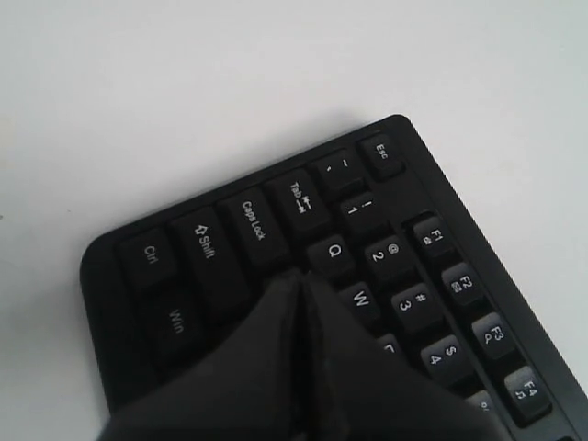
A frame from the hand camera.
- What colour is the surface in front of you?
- White
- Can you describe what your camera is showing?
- Part of a black keyboard with white lettering lies at an angle on a plain white surface, with a dark blurry shape at the bottom of the view.
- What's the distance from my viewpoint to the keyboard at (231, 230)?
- roughly 164 millimetres
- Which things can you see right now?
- I can see a keyboard on a white surface and a dark, blurry shape at the bottom edge, probably my gripper.
